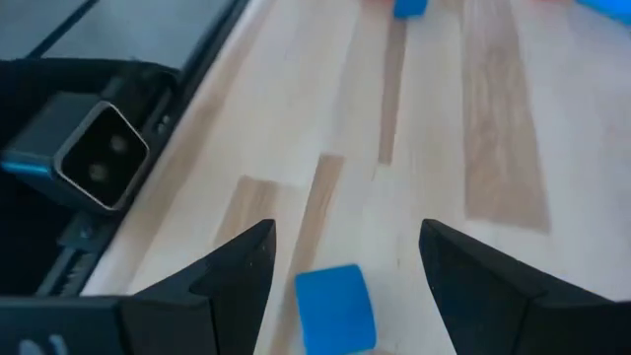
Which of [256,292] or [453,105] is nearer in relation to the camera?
[256,292]

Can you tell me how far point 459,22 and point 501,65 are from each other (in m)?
0.06

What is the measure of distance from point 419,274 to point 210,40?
0.23m

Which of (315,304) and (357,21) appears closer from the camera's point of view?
(315,304)

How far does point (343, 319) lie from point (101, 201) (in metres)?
0.13

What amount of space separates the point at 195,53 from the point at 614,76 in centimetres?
30.9

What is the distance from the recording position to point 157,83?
210 millimetres

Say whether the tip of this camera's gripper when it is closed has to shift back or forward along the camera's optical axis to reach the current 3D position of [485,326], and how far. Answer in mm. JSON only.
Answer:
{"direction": "back", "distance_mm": 37}

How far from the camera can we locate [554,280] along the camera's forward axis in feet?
0.21

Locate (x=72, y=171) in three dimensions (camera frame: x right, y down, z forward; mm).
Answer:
(-110, -4, 142)

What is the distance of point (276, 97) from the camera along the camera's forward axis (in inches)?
8.84

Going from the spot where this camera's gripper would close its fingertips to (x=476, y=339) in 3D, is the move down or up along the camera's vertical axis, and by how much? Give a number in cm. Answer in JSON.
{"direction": "down", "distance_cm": 2.0}

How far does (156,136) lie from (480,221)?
196mm

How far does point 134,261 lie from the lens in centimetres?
16.5

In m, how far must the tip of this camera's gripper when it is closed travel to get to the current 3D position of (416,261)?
0.07

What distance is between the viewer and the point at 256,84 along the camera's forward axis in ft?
0.76

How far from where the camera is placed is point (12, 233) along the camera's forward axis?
174 mm

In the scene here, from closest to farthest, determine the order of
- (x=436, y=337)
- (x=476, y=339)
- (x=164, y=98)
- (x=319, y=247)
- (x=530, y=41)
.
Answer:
(x=476, y=339), (x=436, y=337), (x=319, y=247), (x=164, y=98), (x=530, y=41)

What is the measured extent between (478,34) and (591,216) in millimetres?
164

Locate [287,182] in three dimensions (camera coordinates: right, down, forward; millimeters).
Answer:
(-18, 2, 187)

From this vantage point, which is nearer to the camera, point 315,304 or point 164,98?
point 315,304

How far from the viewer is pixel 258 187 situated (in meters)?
0.19

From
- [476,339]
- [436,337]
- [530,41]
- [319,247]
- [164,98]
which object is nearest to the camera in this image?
[476,339]

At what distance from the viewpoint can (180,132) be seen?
21.0cm

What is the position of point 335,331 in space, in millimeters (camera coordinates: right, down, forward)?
(7, 65, 135)

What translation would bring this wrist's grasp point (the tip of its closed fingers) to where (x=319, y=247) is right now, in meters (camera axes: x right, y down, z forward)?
(-0.010, 0.017, 0.057)

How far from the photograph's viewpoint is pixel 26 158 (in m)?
0.14
